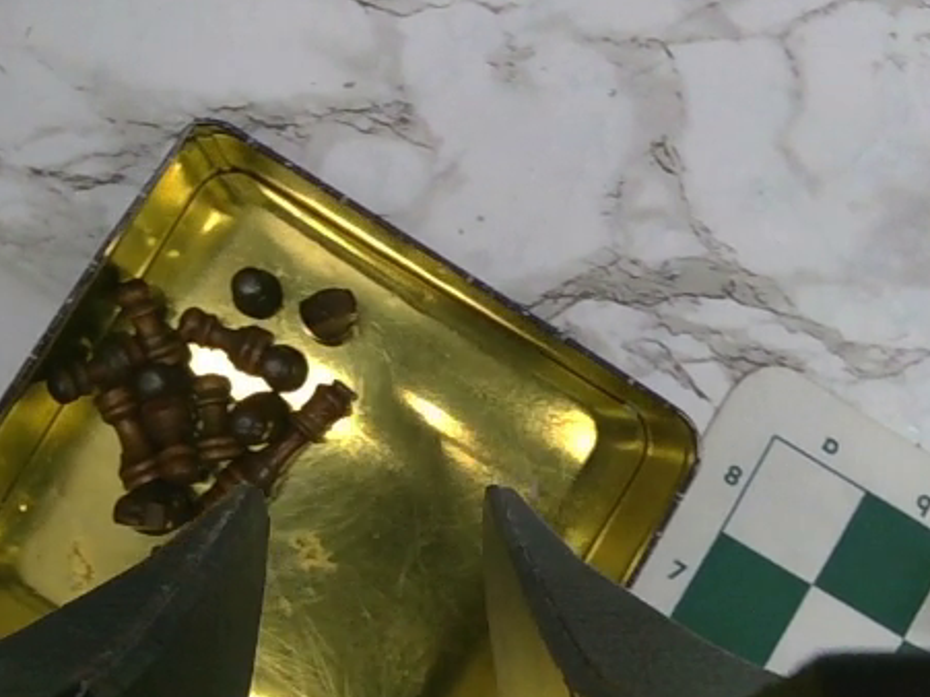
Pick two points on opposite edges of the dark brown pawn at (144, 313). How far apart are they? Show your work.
Actual size ≈ 2.8 cm
Edge pixels: (127, 281), (172, 364)
Apparent size = √((172 − 127)² + (364 − 281)²) = 94 px
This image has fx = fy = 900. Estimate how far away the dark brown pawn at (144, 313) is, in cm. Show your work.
Distance = focal length × actual size / apparent size = 900 × 2.8 / 94 = 26.8 cm
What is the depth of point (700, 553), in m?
0.298
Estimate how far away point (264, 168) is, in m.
0.266
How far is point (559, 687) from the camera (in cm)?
7.1
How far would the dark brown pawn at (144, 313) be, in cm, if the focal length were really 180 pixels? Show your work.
Distance = focal length × actual size / apparent size = 180 × 2.8 / 94 = 5.4 cm
